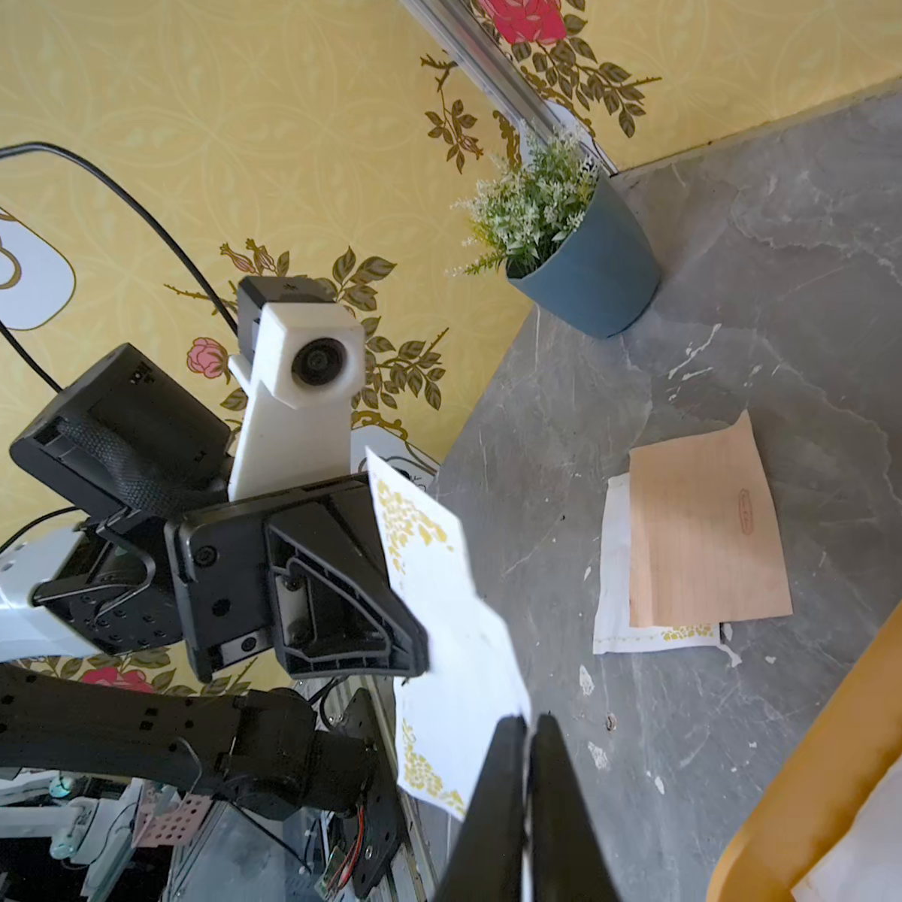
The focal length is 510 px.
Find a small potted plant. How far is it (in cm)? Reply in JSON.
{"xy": [552, 220], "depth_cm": 45.9}
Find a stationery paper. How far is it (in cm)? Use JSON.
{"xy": [451, 706], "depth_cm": 16.5}
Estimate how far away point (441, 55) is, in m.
0.68
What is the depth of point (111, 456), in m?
0.21
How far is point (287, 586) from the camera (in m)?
0.19
